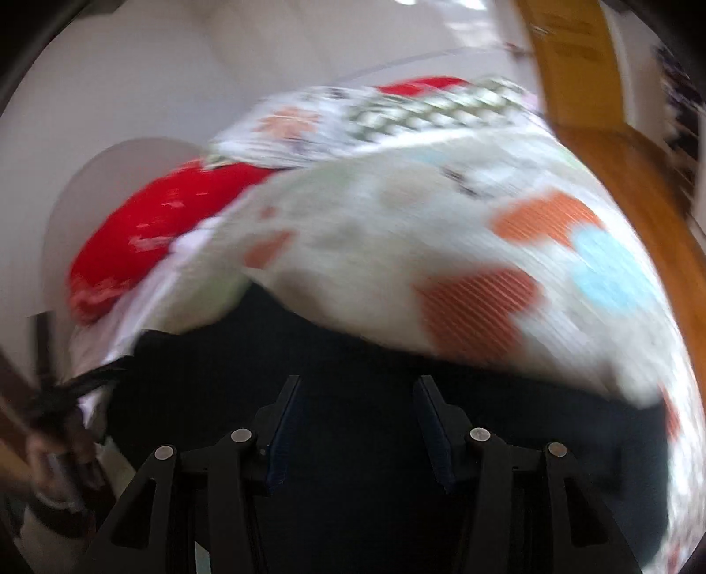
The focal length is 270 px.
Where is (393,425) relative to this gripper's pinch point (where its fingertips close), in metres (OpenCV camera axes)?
(0.021, 0.028, 0.017)

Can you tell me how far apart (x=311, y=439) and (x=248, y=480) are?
10.2 centimetres

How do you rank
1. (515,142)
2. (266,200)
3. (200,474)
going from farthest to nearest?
(266,200)
(515,142)
(200,474)

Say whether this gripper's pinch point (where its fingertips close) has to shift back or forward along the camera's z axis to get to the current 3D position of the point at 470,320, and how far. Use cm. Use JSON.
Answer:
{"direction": "forward", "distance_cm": 4.6}

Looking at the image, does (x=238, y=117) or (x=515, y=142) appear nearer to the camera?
(x=515, y=142)

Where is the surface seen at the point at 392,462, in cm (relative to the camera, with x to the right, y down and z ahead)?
(2.0, 8.2, 13.3)

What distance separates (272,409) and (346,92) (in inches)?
35.30

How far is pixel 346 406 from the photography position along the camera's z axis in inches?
6.46

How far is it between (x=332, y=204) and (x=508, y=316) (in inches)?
12.19

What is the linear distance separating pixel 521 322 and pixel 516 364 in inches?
1.23

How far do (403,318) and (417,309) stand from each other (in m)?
0.013

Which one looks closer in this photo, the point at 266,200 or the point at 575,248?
the point at 575,248

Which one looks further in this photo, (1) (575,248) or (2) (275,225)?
(2) (275,225)

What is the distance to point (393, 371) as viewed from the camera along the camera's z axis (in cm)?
16.7

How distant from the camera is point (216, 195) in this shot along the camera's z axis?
65.8cm

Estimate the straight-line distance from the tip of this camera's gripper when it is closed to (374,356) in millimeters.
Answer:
51

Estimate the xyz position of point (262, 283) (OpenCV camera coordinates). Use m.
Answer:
(-0.114, -0.037, 0.322)

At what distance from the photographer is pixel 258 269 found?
0.353 meters

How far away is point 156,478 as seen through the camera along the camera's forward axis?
5.0cm

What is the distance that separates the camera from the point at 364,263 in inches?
10.31

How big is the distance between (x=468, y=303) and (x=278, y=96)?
90.4cm

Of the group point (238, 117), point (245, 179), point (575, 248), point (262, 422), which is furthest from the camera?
point (238, 117)

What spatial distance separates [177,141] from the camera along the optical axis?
129.0 centimetres

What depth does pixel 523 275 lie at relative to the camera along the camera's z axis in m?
0.175

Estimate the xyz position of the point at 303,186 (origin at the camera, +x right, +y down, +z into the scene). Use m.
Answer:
(-0.100, -0.247, 0.483)

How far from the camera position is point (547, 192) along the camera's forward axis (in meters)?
0.215

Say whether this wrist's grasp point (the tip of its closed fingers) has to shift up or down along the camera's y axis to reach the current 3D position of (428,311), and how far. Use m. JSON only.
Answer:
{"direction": "up", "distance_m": 0.038}
